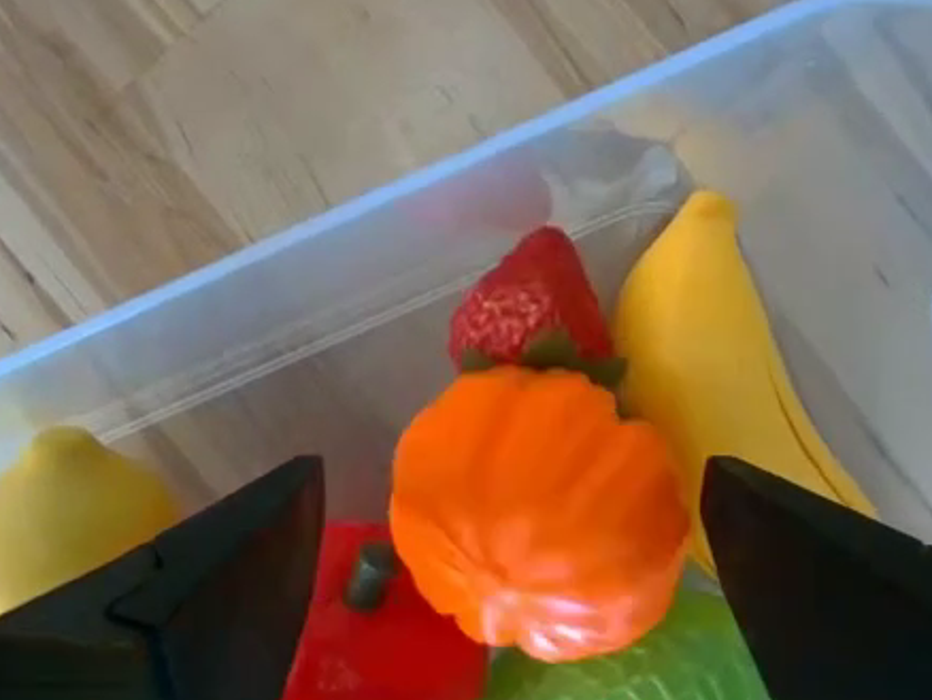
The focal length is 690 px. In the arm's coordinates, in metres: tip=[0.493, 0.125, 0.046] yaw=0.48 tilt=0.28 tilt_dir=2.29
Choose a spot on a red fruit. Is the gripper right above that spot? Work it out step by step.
Red fruit: at (530, 298)
Where the gripper would land: (530, 492)
Offset right in the image ~ 0.000 m
Offset up in the image ~ 0.030 m
Image right, in the arm's axes = (cos(yaw), sin(yaw)) = (cos(0.48), sin(0.48)) = (0.887, 0.462)
Image up, in the arm's axes = (-sin(yaw), cos(yaw)) = (-0.462, 0.887)
Move = offset right * image right + offset up * image up = 0.000 * (0.887, 0.462) + 0.030 * (-0.462, 0.887) = (-0.014, 0.027) m
Goal = tip + move = (0.493, 0.125) + (-0.014, 0.027) = (0.479, 0.152) m
Distance to move = sqrt((-0.014)**2 + 0.027**2) = 0.030 m
Lined up (within 0.02 m)? 0.030 >= 0.02, so no
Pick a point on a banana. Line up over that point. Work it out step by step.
Banana: at (705, 384)
Where the gripper would land: (530, 492)
Offset right in the image ~ 0.032 m
Offset up in the image ~ 0.015 m
Image right, in the arm's axes = (cos(yaw), sin(yaw)) = (cos(0.48), sin(0.48)) = (0.887, 0.462)
Image up, in the arm's axes = (-sin(yaw), cos(yaw)) = (-0.462, 0.887)
Move = offset right * image right + offset up * image up = 0.032 * (0.887, 0.462) + 0.015 * (-0.462, 0.887) = (0.021, 0.028) m
Goal = tip + move = (0.493, 0.125) + (0.021, 0.028) = (0.514, 0.153) m
Distance to move = sqrt(0.021**2 + 0.028**2) = 0.035 m
Lined up to begin with (within 0.02 m)? 0.035 >= 0.02, so no
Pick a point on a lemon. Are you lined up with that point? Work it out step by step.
Lemon: at (75, 505)
Where the gripper would land: (530, 492)
Offset right in the image ~ -0.085 m
Offset up in the image ~ -0.007 m
Image right, in the arm's axes = (cos(yaw), sin(yaw)) = (cos(0.48), sin(0.48)) = (0.887, 0.462)
Image up, in the arm's axes = (-sin(yaw), cos(yaw)) = (-0.462, 0.887)
Move = offset right * image right + offset up * image up = -0.085 * (0.887, 0.462) + (-0.007) * (-0.462, 0.887) = (-0.072, -0.045) m
Goal = tip + move = (0.493, 0.125) + (-0.072, -0.045) = (0.421, 0.080) m
Distance to move = sqrt((-0.072)**2 + (-0.045)**2) = 0.085 m
Lined up (within 0.02 m)? 0.085 >= 0.02, so no
